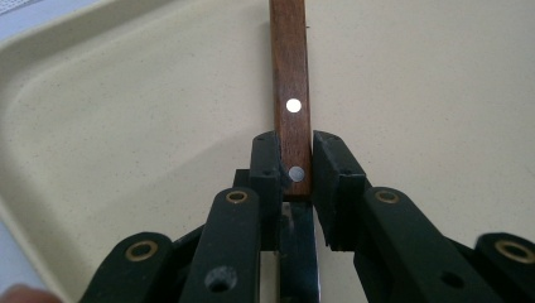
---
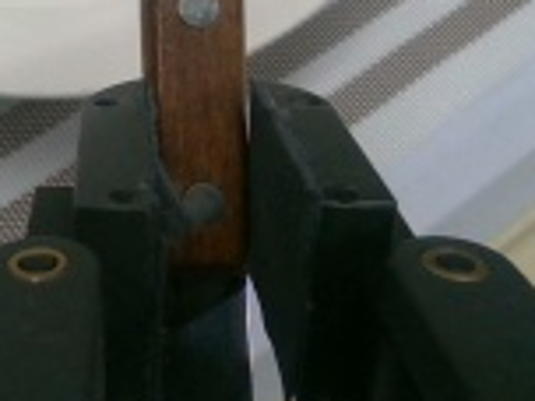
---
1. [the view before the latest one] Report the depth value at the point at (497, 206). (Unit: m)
Roughly 0.137 meters
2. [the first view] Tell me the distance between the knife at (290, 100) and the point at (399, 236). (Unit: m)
Roughly 0.058 meters
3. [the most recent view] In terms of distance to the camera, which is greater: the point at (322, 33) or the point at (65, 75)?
The point at (322, 33)
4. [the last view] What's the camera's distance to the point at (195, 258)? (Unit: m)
Roughly 0.102 meters
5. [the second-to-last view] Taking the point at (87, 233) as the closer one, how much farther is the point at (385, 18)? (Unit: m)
Roughly 0.064 meters
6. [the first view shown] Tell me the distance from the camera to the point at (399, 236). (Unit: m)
Roughly 0.057 meters
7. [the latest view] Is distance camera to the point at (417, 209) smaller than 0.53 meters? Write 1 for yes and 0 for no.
1
